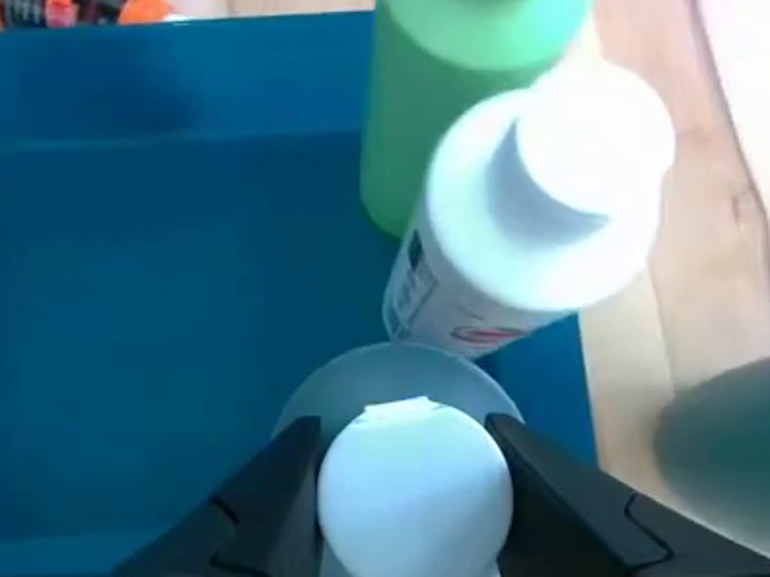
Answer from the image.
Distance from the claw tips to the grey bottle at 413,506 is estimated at 24 millimeters.
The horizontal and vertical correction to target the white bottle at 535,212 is 22 millimeters right and 37 millimeters up.
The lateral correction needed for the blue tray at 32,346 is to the left.
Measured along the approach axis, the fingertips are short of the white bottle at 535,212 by 20 millimeters.
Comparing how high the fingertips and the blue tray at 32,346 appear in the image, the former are lower.
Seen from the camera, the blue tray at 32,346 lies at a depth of 263 millimeters.
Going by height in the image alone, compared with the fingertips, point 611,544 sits lower.
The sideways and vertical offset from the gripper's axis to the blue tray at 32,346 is 146 millimeters left and 39 millimeters down.
